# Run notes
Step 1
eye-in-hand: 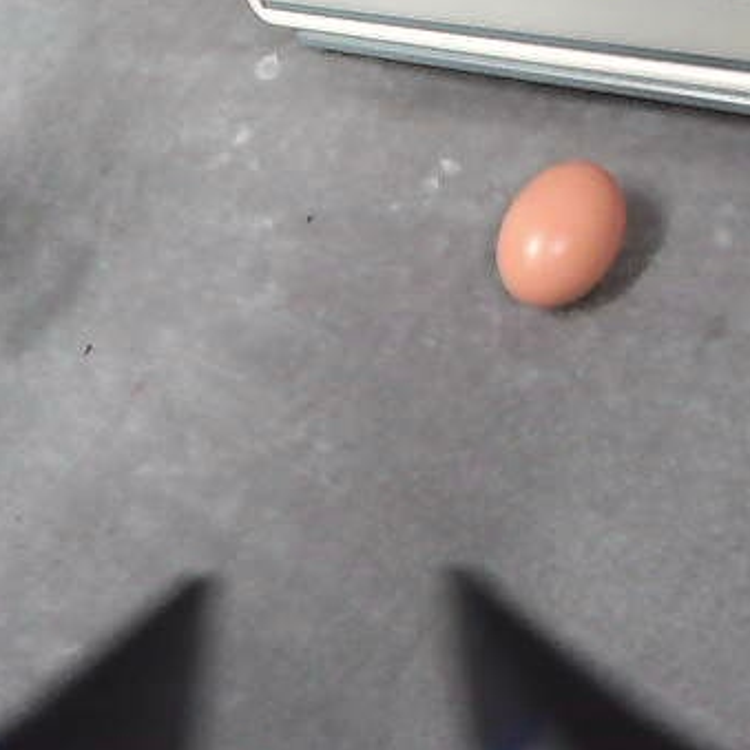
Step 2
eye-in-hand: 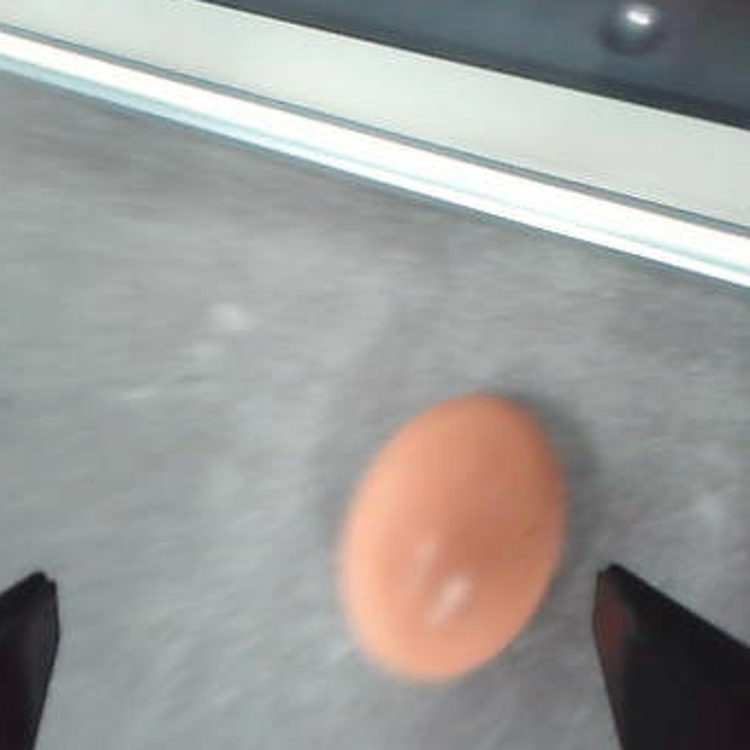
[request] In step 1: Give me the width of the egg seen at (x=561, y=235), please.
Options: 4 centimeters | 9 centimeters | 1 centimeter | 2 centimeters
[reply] 4 centimeters
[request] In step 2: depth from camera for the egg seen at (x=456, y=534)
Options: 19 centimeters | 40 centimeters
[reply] 19 centimeters
